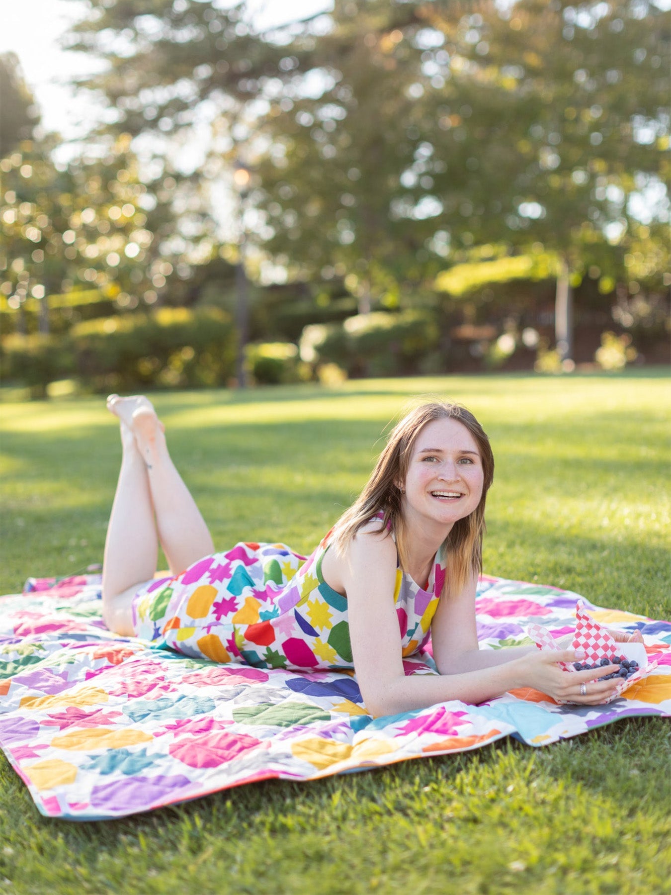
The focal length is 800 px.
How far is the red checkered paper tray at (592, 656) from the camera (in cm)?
228.9
